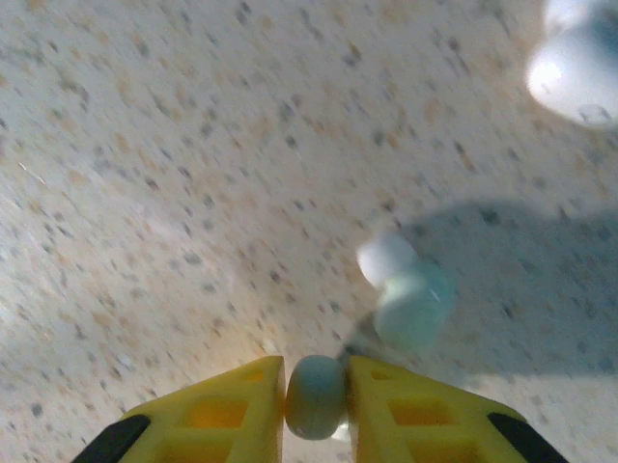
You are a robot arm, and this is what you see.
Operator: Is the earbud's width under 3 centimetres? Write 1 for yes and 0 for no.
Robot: 1
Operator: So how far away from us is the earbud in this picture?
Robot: Roughly 8.4 centimetres.
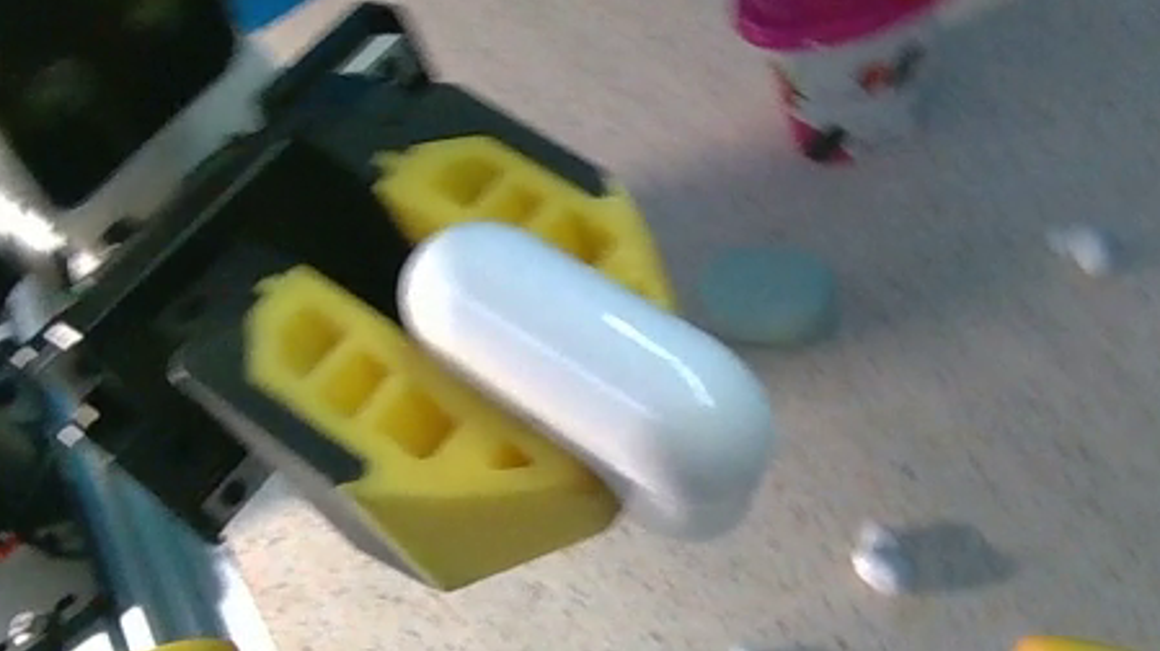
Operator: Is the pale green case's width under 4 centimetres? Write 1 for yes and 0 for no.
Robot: 0
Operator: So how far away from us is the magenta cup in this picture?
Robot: Roughly 41.7 centimetres.
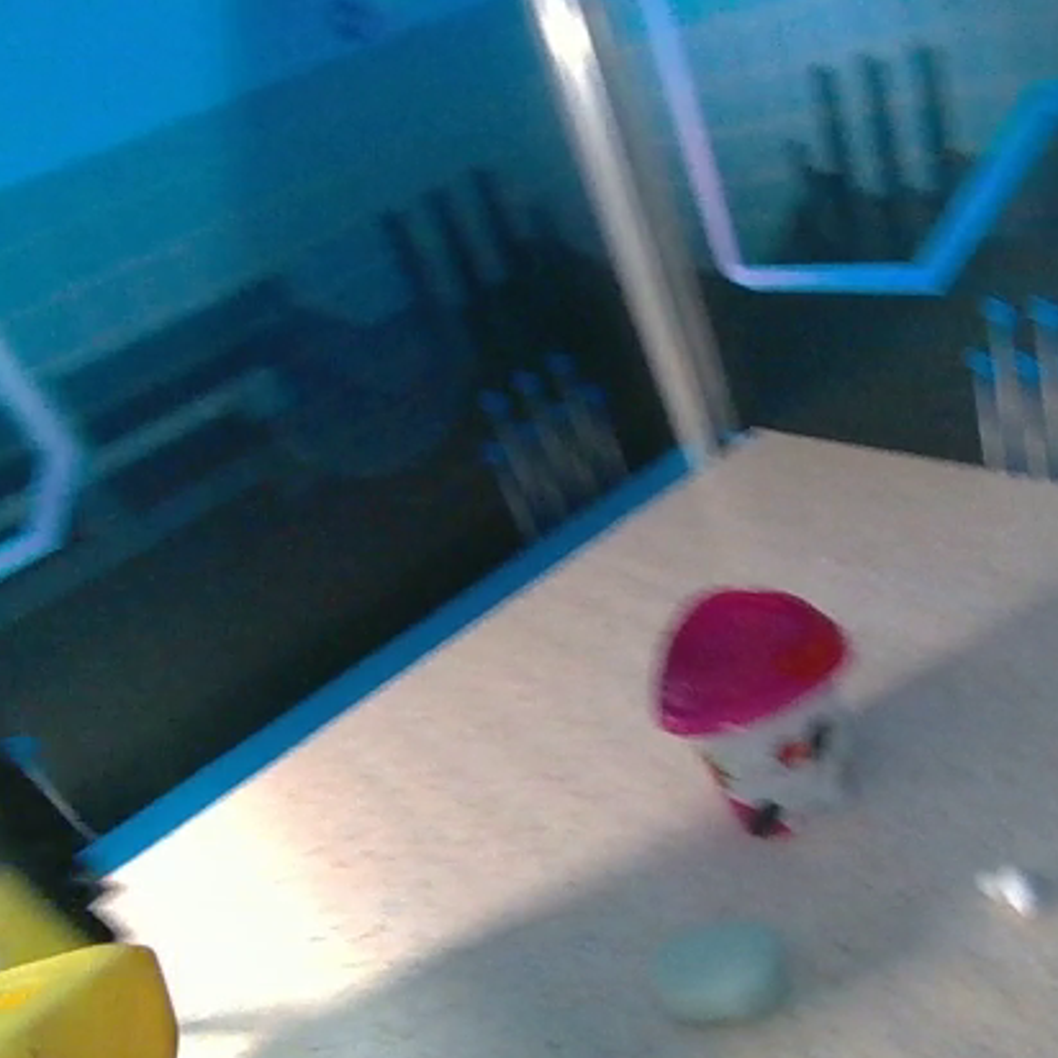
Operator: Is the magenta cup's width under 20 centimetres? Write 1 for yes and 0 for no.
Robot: 1
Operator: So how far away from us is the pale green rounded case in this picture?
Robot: Roughly 44.1 centimetres.
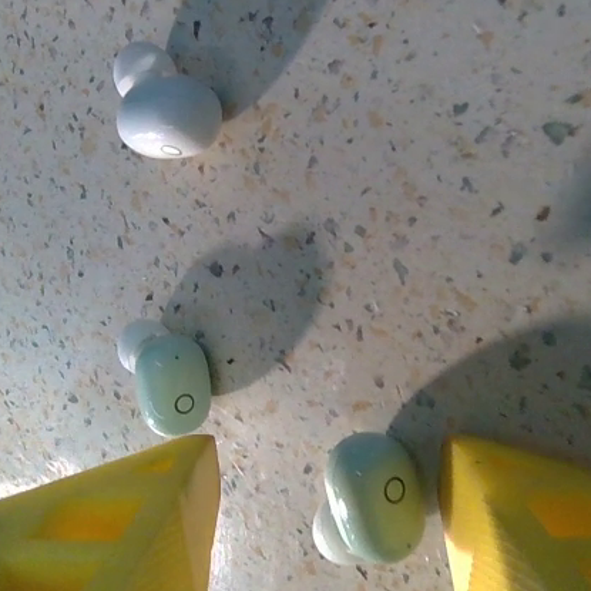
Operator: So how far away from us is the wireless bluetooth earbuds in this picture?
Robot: Roughly 9.0 centimetres.
